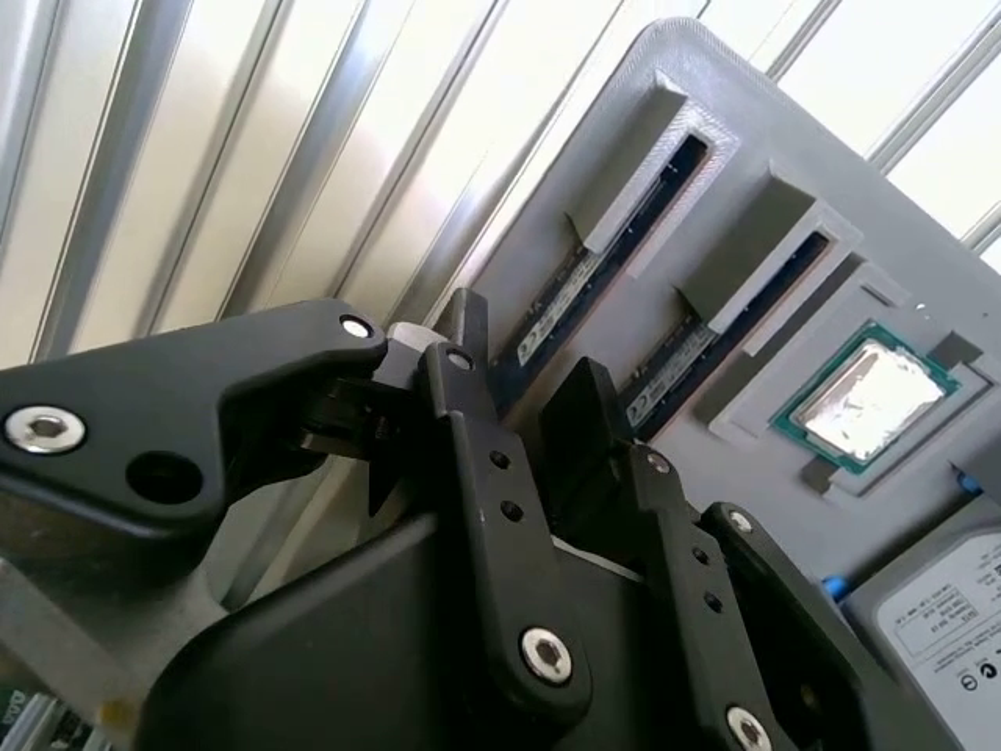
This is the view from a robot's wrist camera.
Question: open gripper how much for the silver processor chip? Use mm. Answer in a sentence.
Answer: For the silver processor chip, the width is 32mm.

